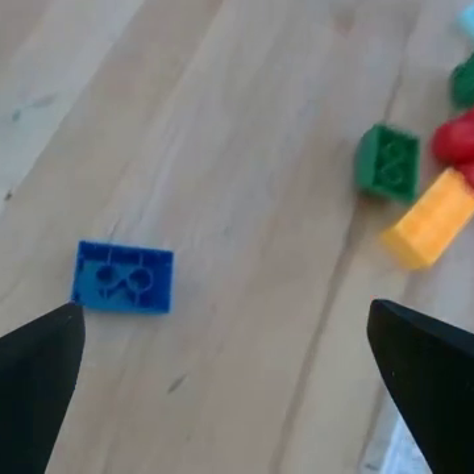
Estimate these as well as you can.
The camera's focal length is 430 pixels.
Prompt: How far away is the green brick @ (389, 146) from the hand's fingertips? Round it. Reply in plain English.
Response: Straight-line range from the fingertips to the green brick @ (389, 146): 21 cm.

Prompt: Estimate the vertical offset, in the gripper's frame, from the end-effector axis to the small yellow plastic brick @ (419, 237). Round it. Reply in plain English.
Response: The up/down offset of the small yellow plastic brick @ (419, 237) from the tool axis, in the end effector's frame, is 3 cm down.

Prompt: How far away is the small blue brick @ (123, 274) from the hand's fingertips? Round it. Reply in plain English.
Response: Straight-line range from the fingertips to the small blue brick @ (123, 274): 11 cm.

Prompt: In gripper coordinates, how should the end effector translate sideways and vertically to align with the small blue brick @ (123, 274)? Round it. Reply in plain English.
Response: The sideways and vertical offset from the gripper's axis to the small blue brick @ (123, 274) is 4 cm left and 3 cm down.

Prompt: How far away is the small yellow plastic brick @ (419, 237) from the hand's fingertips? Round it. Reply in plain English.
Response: Straight-line range from the fingertips to the small yellow plastic brick @ (419, 237): 20 cm.

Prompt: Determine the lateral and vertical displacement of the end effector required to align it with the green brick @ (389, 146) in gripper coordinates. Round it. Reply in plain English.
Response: The alignment correction needed for the green brick @ (389, 146) in the gripper's frame is 12 cm right and 2 cm up.

